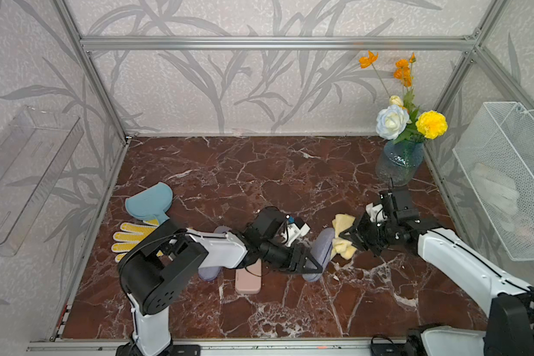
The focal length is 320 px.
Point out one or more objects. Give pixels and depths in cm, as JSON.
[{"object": "artificial flower bouquet", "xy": [402, 119], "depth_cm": 79.9}, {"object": "white items in basket", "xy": [500, 192], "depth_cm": 78.2}, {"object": "glass flower vase", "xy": [396, 163], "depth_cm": 100.4}]
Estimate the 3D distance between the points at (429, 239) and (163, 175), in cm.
85.2
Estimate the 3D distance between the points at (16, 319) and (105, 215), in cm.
34.7
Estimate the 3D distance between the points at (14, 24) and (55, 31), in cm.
14.2
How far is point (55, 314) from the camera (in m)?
0.869
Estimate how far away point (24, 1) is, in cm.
76.6
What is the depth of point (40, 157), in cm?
76.4
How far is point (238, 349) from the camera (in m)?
0.780
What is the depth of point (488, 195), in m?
0.785
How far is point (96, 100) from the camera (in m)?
1.097
